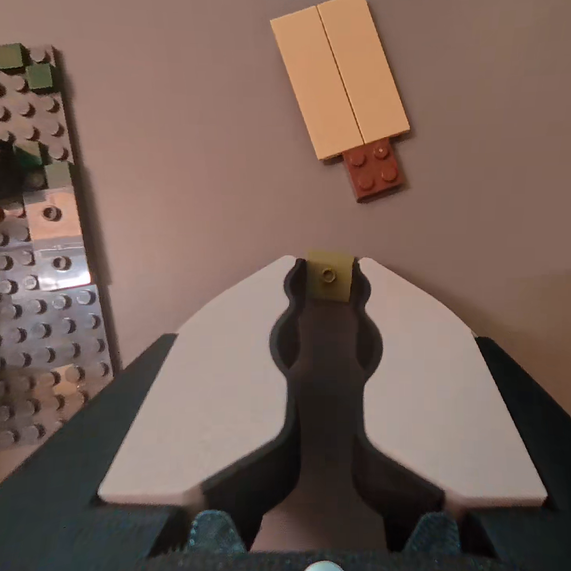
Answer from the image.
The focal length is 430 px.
Would you say the surface at (540, 363) sits under 9cm away from the camera? Reply YES or NO.
NO
The surface at (102, 186): more than 9cm from the lens or not? Reply YES or NO.
YES
Check: the surface at (521, 513) nearer than 3.1cm to camera? Reply YES or NO.
NO
what depth is the surface at (143, 320) at
[centimeters] Just the number.
15.2
distance the surface at (251, 402) and the surface at (143, 320)
[centimeters] Just the number.
8.5
Please tell me the depth of the surface at (389, 72) as seen from the camera. [centimeters] Just the number.
14.1
